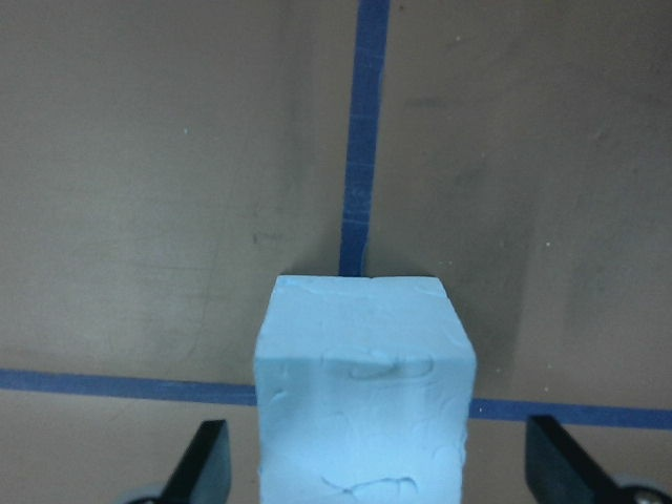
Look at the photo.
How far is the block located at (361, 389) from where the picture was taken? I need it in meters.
Approximately 0.132 meters
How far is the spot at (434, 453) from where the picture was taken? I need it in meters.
Approximately 0.138 meters
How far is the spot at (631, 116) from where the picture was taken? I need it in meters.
Approximately 0.165 meters
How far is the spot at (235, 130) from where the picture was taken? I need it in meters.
Approximately 0.168 meters
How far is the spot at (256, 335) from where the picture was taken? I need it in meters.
Approximately 0.193 meters
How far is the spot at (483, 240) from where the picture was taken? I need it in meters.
Approximately 0.180 meters
